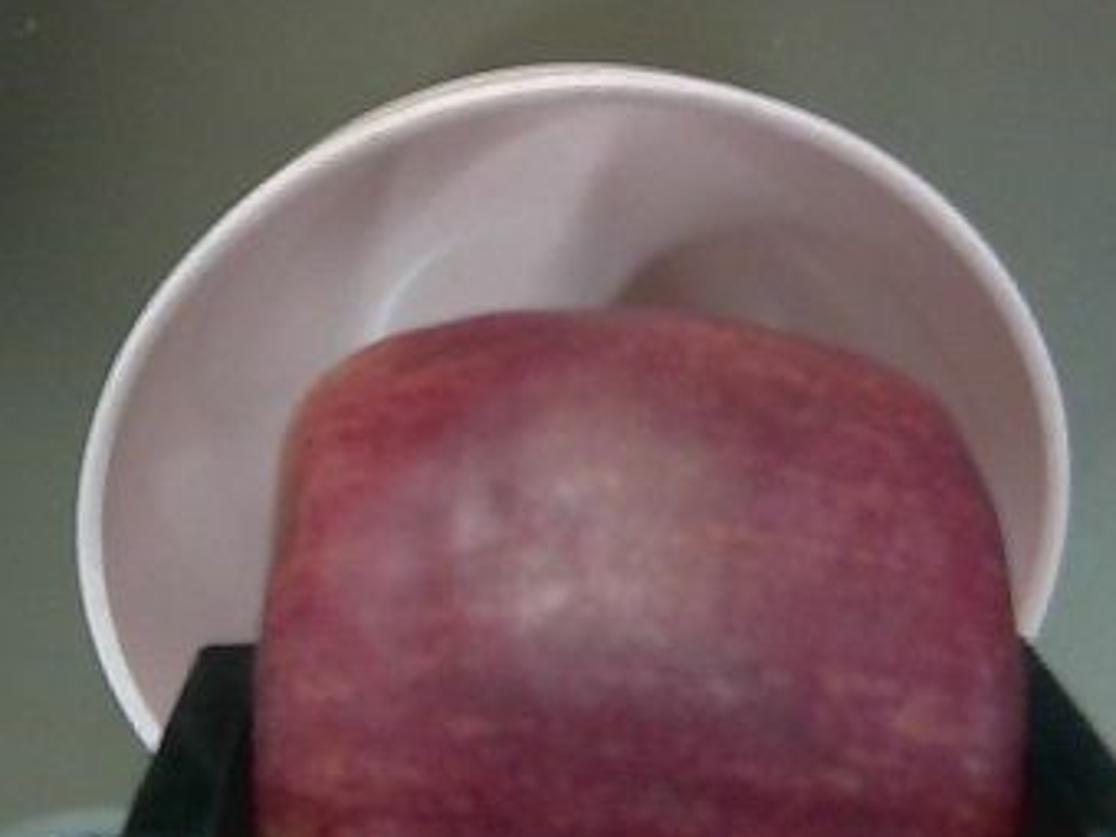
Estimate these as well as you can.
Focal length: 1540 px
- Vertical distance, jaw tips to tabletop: 8.5 centimeters
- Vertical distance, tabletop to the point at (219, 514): 3.0 centimeters
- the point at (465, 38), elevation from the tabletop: 0.0 centimeters
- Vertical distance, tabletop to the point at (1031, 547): 5.6 centimeters
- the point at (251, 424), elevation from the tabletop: 1.7 centimeters
